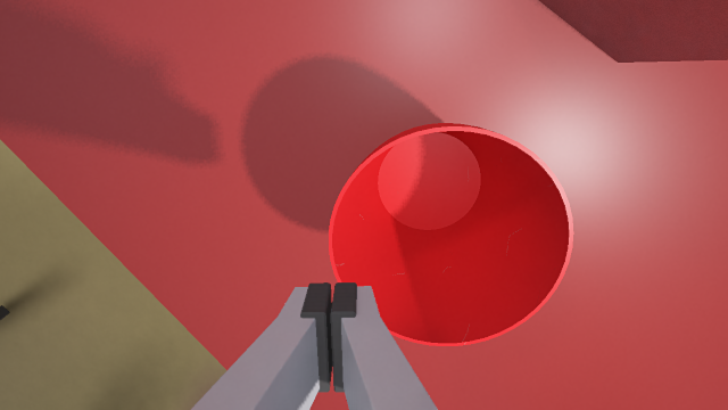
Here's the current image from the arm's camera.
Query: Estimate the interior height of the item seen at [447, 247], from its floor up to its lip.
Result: 0.092 meters
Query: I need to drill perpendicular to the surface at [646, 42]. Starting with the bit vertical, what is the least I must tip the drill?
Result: 90°
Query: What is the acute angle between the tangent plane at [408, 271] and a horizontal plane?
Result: 80°
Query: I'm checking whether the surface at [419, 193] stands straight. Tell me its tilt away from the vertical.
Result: 90°
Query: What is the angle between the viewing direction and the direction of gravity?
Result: 20°
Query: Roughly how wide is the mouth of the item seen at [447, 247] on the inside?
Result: 0.093 meters
